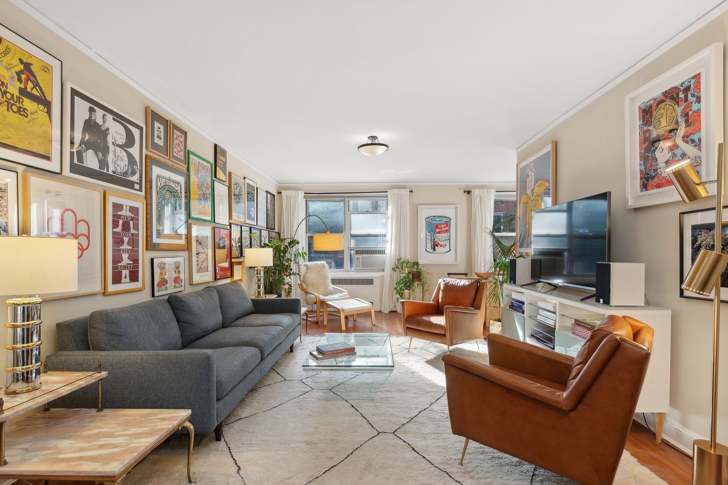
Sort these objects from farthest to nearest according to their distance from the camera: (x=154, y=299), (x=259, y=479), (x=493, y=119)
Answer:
1. (x=493, y=119)
2. (x=154, y=299)
3. (x=259, y=479)

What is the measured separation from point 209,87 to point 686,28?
3.33m

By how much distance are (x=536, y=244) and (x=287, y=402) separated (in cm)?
284

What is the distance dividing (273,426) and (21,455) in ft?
4.40

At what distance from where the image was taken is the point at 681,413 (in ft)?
7.52

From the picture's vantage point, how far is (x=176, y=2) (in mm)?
1984

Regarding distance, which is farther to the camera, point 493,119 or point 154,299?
point 493,119

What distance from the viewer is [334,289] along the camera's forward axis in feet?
21.1

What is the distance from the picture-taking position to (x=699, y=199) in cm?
209

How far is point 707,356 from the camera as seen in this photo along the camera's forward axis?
7.00 ft

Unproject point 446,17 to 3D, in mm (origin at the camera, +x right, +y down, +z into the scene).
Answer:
(481, -1305, 2125)

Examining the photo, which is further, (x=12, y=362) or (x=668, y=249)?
(x=668, y=249)

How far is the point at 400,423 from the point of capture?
2566 millimetres

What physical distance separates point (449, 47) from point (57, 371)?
3082mm

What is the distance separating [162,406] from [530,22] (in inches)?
122

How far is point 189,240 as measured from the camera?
367 centimetres

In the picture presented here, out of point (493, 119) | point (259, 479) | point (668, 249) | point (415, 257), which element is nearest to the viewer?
point (259, 479)

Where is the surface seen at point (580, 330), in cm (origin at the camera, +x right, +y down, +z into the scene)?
(158, 64, 268)

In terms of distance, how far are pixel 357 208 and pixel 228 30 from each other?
16.9ft

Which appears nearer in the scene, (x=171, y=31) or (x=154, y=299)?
(x=171, y=31)

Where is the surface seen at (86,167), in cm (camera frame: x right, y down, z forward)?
(-182, -49, 240)

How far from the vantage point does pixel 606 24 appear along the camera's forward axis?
2.19 meters

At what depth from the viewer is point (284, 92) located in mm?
3098
